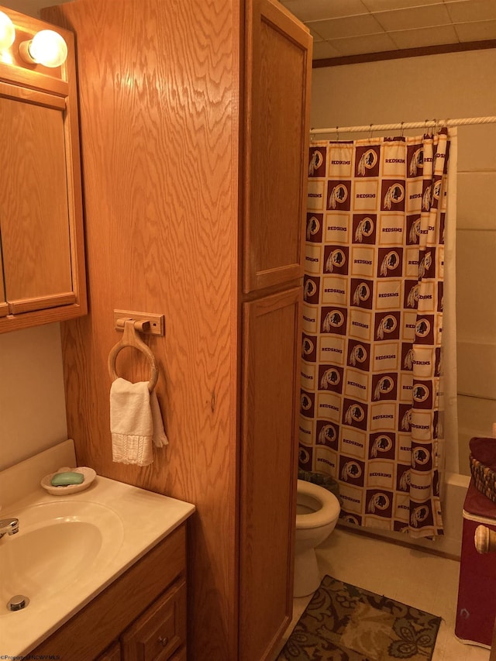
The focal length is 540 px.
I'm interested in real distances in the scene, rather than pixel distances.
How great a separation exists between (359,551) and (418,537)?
0.92 feet

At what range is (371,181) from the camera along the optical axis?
2.36 metres

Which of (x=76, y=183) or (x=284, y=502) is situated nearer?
(x=76, y=183)

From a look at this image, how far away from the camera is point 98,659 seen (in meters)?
1.23

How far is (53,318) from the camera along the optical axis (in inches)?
57.4

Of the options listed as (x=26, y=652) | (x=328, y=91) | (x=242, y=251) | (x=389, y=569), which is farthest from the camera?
(x=328, y=91)

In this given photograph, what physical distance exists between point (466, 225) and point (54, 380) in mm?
2254

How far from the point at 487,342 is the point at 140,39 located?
92.2 inches

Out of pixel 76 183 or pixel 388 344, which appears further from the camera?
pixel 388 344

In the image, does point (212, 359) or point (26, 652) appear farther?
point (212, 359)

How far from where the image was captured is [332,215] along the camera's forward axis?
2453mm

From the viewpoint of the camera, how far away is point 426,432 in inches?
93.9

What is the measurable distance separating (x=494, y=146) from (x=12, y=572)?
110 inches

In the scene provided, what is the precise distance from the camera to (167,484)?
1581 mm

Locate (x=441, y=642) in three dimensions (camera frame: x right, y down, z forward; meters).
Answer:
(0.73, 1.18, 2.03)

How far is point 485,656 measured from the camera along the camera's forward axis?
77.9 inches

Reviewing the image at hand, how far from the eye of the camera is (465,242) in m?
2.89

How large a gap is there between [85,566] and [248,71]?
127cm

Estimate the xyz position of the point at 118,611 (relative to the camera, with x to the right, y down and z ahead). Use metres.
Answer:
(-0.31, 0.67, 1.28)

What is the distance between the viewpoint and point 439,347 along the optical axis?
2326mm

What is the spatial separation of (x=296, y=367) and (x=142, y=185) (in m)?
0.76

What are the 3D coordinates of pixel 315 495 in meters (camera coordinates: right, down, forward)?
(0.31, 0.75, 2.44)

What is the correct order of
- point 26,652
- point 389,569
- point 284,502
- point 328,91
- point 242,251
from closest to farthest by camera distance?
point 26,652, point 242,251, point 284,502, point 389,569, point 328,91
